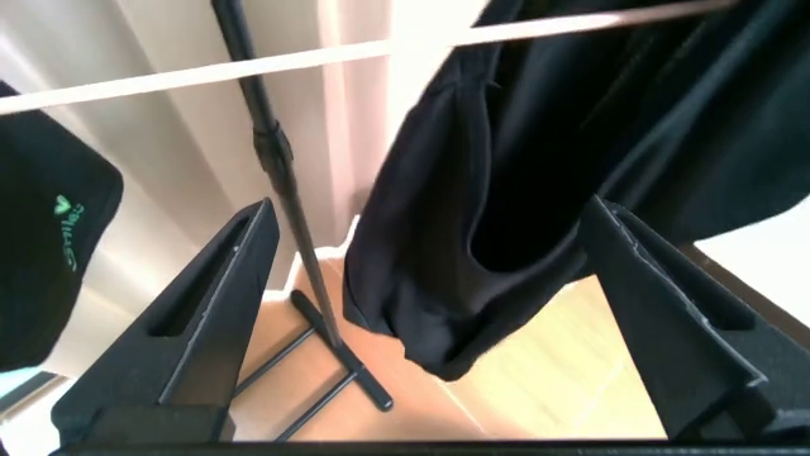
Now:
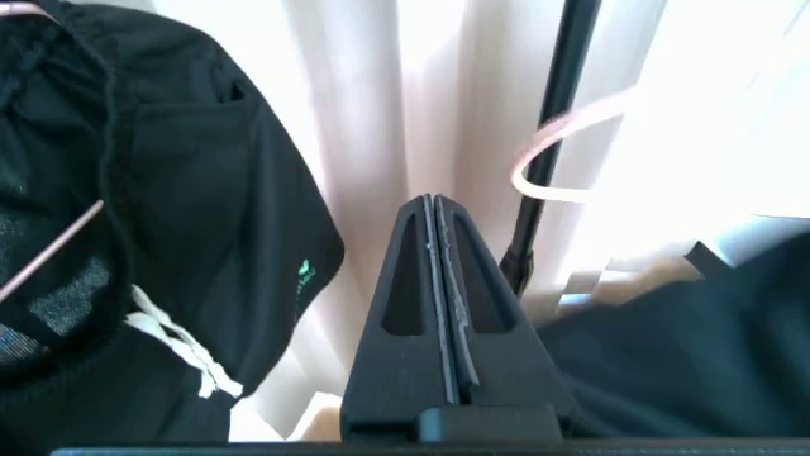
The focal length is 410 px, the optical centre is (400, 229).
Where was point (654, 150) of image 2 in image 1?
[440, 18]
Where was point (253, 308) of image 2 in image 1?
out of view
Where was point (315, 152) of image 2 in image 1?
[31, 64]
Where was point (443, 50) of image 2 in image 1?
out of view
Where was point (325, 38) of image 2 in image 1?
out of view
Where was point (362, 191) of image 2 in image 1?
[126, 108]
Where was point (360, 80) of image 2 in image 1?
out of view
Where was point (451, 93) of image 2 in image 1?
out of view
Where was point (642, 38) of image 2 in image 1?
out of view
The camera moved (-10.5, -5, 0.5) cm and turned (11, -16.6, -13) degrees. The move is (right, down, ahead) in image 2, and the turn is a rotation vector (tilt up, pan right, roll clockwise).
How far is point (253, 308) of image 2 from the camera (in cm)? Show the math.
In image 1: out of view, so can't triangulate
Estimated depth ~ 39.9 cm
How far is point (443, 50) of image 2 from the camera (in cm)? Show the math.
In image 1: out of view, so can't triangulate
Estimated depth ~ 52.7 cm
